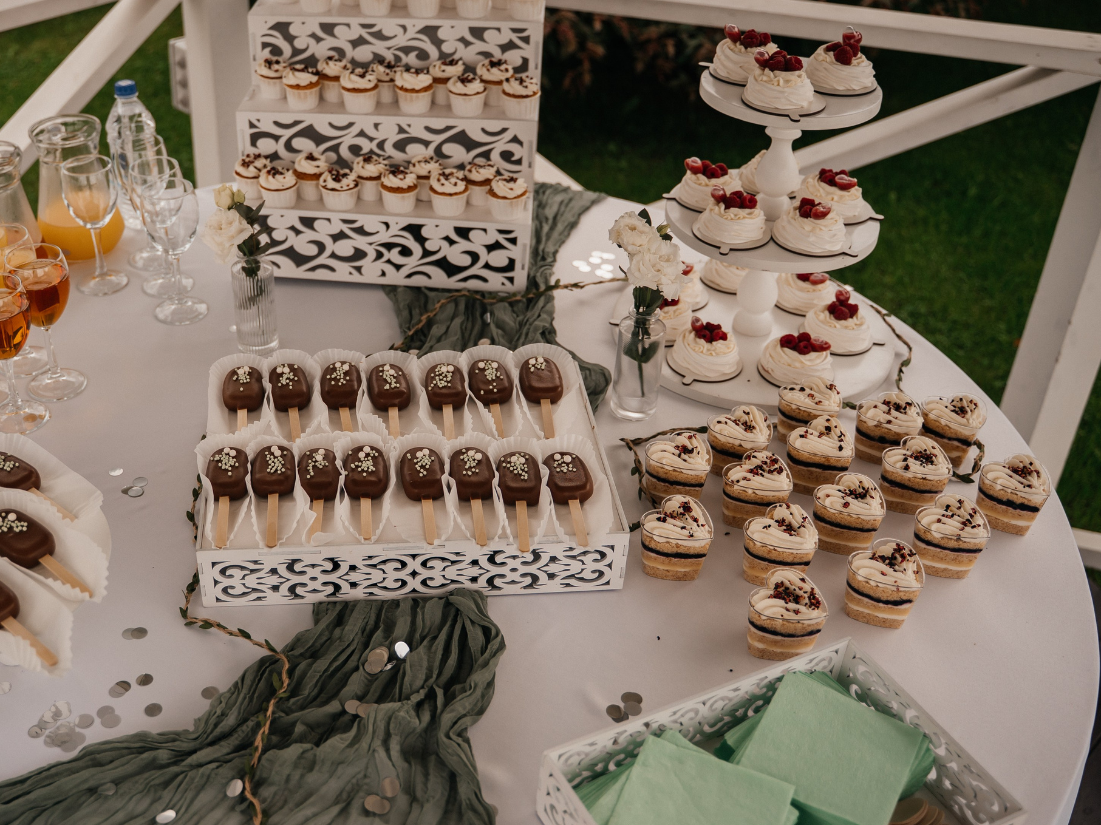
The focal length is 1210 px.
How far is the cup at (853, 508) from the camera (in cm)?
121.9
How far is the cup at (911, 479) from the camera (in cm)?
136.3
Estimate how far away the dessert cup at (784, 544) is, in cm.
115.5
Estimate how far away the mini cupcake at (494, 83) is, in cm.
170.5
